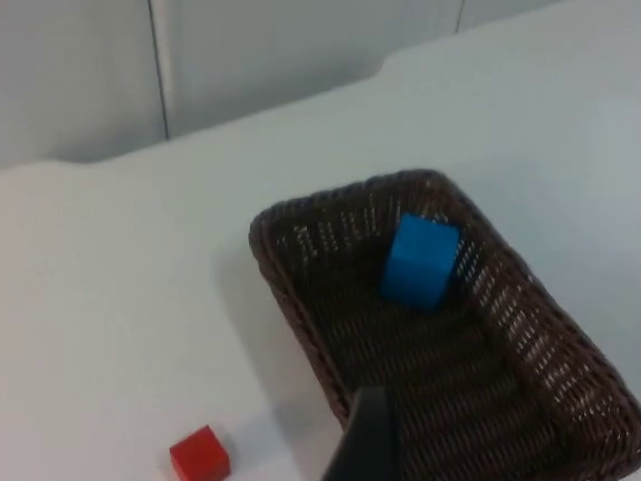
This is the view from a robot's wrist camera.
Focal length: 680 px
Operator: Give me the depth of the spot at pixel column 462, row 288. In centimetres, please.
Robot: About 57.7 cm from the camera.
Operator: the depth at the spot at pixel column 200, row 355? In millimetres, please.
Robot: Roughly 537 mm.
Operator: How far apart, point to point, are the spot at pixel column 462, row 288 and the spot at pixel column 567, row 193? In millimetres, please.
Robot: They're about 197 mm apart.
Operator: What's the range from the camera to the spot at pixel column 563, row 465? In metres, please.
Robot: 0.470 m from the camera.
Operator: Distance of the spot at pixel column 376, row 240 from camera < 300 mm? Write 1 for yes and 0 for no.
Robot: 0
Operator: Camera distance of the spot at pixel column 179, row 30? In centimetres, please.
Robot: It's about 66.2 cm away.
